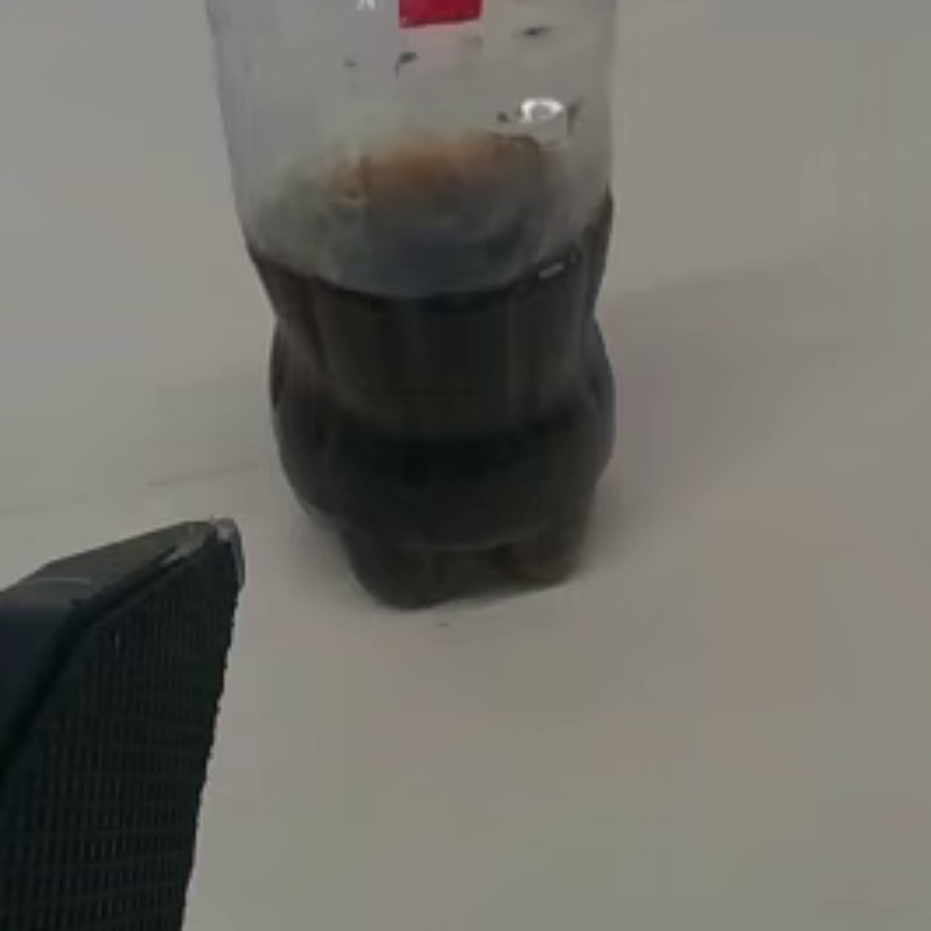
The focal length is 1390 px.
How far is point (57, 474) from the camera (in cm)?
27.7
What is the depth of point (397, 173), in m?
0.203
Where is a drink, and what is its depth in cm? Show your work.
Location: (442, 421)
Endpoints: (277, 436), (610, 389)
Size in pixels = sqrt((610 - 277)^2 + (436 - 389)^2) = 336 px
Actual size ≈ 5.9 cm
Distance from the camera = focal length * actual size / size in pixels = 1390 * 5.9 / 336 = 24.4 cm
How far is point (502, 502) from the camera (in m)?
0.237
